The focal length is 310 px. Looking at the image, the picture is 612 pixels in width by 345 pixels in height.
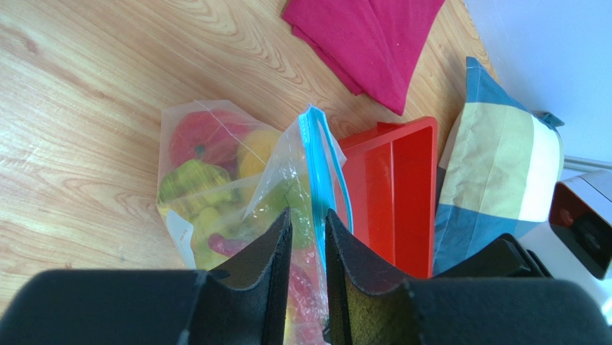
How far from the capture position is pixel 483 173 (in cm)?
56.6

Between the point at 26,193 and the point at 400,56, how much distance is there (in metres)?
0.468

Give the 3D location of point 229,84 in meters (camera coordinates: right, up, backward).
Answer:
(-0.090, 0.102, -0.345)

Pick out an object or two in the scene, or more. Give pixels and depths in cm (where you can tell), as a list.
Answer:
- red apple [205,137]
- zip strip [316,158]: 15.1 cm

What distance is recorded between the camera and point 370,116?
19.26 inches

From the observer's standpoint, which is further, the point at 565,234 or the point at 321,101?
the point at 321,101

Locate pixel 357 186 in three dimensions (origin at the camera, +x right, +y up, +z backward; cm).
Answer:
(7.7, -1.8, -50.9)

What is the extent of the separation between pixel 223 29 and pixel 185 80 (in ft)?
0.222

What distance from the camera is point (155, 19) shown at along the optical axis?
28.8 centimetres

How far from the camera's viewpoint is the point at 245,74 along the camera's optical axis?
354mm

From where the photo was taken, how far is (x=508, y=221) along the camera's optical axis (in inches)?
22.16

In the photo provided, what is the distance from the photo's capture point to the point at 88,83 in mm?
271

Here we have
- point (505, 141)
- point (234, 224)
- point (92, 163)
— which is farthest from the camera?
point (505, 141)

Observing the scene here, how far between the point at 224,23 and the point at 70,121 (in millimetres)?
174

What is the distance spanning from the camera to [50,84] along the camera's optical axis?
256 mm

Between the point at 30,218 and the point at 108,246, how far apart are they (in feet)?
0.223

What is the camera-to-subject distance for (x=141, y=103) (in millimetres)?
299

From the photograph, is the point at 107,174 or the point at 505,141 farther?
the point at 505,141
